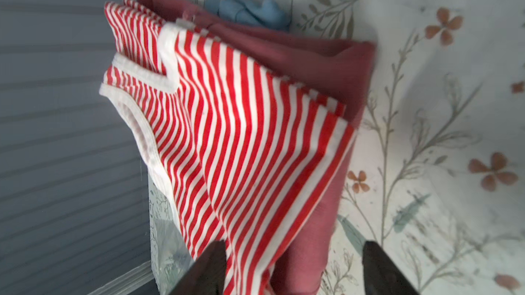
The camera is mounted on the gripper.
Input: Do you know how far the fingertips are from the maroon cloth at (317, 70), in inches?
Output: about 2.8 inches
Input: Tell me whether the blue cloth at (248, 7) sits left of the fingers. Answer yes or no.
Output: yes
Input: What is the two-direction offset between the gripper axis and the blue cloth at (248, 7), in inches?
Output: 1.2 inches left, 3.0 inches up
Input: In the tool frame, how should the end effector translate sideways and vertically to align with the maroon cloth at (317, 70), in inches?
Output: 0.3 inches right, 2.1 inches up
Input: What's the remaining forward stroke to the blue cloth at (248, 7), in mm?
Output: about 97 millimetres
